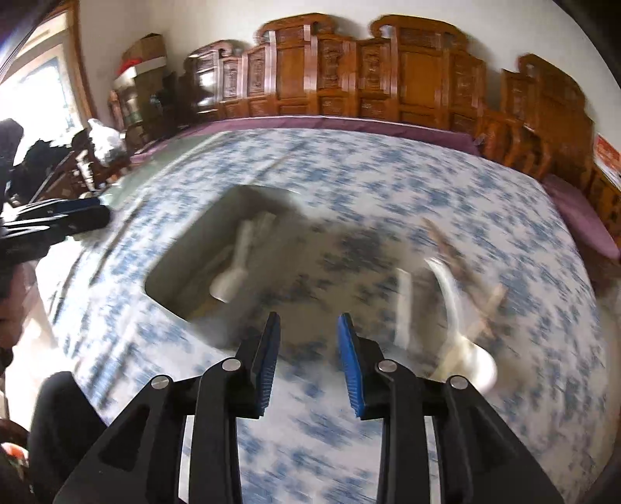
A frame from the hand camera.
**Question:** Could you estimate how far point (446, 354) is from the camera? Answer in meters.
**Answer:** 0.193 meters, roughly.

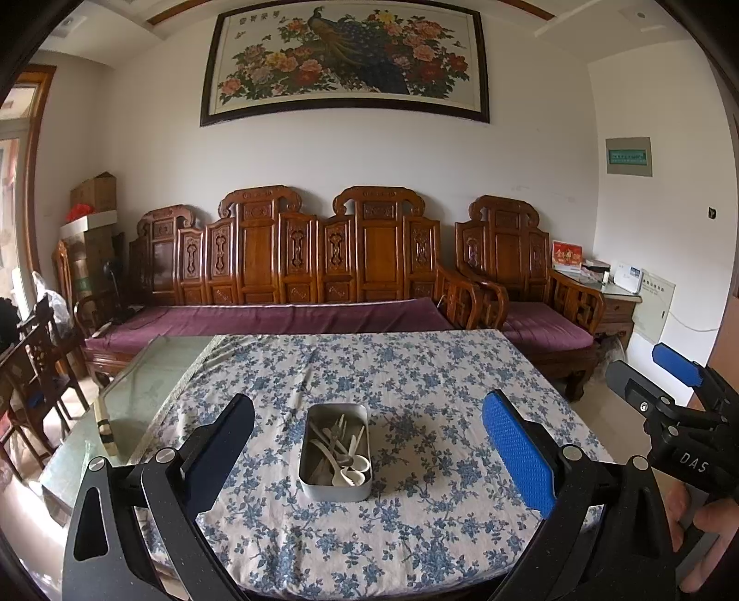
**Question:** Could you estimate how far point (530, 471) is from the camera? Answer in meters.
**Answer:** 0.072 meters, roughly.

